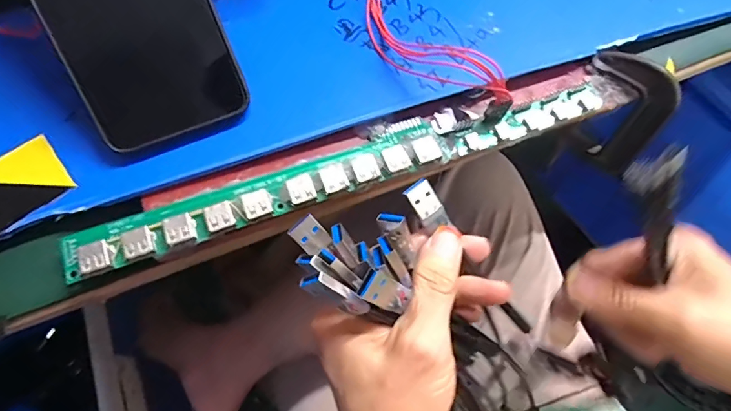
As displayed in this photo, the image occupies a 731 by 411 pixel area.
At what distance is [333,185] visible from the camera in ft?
0.75

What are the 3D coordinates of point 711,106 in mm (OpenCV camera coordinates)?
(366, -104, 464)

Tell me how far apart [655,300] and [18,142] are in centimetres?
33.4

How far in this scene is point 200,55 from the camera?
0.27m

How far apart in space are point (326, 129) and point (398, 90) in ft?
0.16

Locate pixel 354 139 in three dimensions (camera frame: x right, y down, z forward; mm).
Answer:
(-6, -38, 251)

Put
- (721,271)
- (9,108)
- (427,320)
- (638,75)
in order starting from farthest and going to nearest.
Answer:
(638,75)
(9,108)
(721,271)
(427,320)

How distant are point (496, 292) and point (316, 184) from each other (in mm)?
104

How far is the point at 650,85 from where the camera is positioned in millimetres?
264

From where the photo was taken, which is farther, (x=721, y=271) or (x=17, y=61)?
(x=17, y=61)

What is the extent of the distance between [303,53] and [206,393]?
1.275 ft

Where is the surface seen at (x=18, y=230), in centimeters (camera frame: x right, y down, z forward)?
(-17.3, 1.2, 21.9)

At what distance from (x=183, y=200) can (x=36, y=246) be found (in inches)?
3.08

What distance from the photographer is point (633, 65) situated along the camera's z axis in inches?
10.43

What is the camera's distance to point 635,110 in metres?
0.28

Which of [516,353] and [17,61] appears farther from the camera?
[516,353]

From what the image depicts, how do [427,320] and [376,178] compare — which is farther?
[376,178]

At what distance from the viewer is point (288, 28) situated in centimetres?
27.0

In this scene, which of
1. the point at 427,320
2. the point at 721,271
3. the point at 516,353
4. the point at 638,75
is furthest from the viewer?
the point at 516,353

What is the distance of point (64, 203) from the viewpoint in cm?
22.2

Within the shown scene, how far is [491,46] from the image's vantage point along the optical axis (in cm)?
27.6

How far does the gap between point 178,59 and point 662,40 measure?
323 mm

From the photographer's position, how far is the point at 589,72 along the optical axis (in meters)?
0.28
